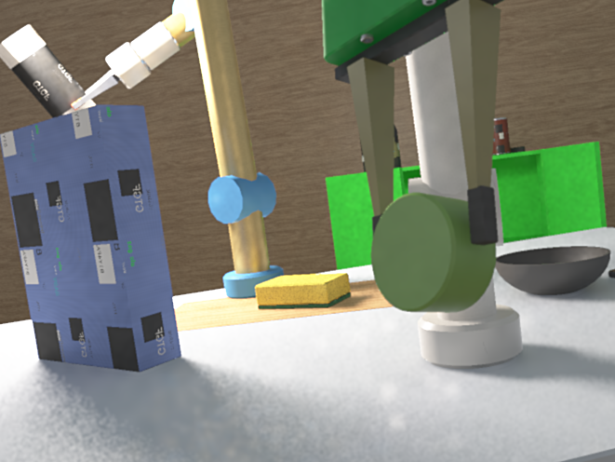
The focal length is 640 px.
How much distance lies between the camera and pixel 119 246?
23.90 inches

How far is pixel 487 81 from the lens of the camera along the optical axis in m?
0.217

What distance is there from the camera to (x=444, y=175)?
491 mm

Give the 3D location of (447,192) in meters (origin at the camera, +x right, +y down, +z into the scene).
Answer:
(0.109, -0.030, 0.494)

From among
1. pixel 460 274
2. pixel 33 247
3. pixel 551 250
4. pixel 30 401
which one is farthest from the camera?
pixel 551 250

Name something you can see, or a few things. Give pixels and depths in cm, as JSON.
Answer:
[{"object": "box", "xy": [92, 238], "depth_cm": 63.3}, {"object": "sponge", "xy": [303, 292], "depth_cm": 81.3}, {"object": "bowl", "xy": [553, 274], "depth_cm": 67.2}, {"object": "cylinder", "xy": [430, 255], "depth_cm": 21.5}]

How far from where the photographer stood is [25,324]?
99.0cm

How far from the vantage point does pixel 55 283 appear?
2.256 feet

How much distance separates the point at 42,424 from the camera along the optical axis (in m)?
0.502

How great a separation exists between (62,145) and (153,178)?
0.095 metres

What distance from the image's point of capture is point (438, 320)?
51.6 centimetres

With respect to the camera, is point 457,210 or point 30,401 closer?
point 457,210

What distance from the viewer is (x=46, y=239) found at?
686 millimetres

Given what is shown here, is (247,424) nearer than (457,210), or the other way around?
(457,210)

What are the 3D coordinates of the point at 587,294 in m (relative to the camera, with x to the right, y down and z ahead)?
(0.306, 0.070, 0.687)

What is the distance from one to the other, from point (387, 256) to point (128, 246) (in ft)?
1.419

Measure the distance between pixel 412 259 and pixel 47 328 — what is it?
0.595 meters

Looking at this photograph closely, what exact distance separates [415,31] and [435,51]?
0.241 m
